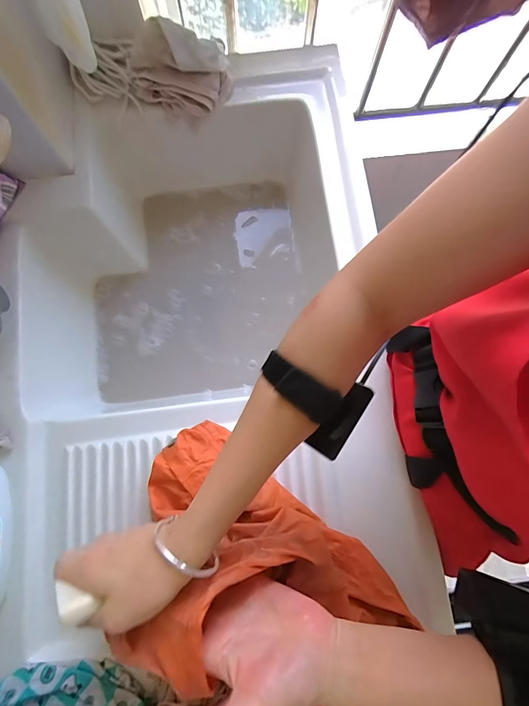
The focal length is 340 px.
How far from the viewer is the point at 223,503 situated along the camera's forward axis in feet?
0.764

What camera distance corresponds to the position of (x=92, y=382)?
57.3cm

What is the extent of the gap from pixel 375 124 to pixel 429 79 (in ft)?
0.401

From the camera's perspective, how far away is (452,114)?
2.444 feet

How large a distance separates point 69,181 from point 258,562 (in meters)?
0.540

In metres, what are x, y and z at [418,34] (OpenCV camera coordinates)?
(0.253, -0.522, 0.561)

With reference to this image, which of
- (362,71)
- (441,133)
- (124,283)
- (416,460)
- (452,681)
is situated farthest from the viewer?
(362,71)

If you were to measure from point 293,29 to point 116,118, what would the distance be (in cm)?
41.1

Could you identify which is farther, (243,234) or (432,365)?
(243,234)

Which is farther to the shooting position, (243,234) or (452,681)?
(243,234)

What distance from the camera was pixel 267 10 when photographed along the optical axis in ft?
2.027

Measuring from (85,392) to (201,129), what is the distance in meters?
0.457

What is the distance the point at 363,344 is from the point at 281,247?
0.441m

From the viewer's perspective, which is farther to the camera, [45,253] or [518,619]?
[45,253]

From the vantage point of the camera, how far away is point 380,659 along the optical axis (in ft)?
0.801

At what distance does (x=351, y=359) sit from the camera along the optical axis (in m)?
0.238

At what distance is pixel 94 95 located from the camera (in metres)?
0.505

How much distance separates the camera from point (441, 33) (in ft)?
1.786

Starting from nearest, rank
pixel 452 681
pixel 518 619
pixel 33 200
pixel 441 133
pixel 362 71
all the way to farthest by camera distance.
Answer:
pixel 452 681, pixel 518 619, pixel 33 200, pixel 441 133, pixel 362 71

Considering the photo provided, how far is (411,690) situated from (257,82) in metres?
0.709

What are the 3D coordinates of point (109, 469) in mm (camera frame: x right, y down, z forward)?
(-196, 147, 431)

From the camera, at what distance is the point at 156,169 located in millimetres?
600

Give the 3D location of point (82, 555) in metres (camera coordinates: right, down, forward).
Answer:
(-0.139, 0.154, 0.261)
